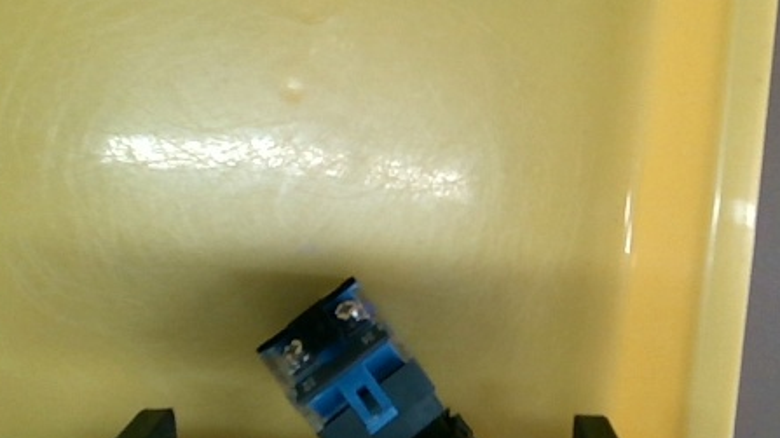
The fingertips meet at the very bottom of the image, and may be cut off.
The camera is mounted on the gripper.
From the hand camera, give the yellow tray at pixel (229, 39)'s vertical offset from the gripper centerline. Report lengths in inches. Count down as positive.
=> -3.9
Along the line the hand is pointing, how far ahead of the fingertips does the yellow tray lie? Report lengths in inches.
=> 1.8
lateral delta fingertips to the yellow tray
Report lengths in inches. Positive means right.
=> -1.8
